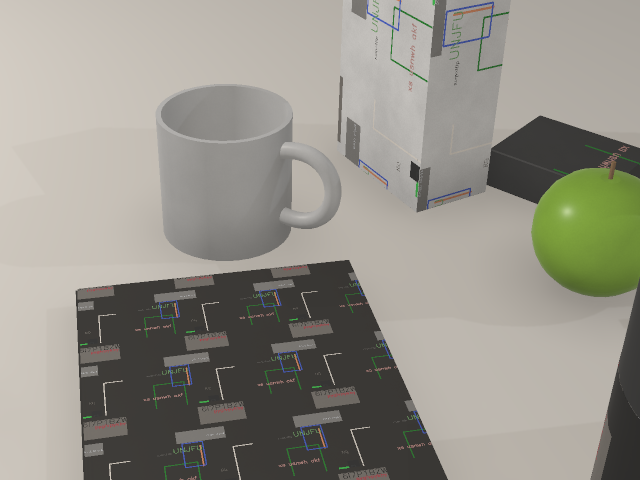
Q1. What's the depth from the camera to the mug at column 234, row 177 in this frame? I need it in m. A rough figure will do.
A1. 0.56m

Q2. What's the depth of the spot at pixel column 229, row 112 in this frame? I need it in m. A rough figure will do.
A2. 0.62m

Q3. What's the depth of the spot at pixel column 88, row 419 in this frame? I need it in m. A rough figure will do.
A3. 0.46m

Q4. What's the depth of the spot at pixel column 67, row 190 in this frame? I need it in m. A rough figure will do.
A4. 0.66m

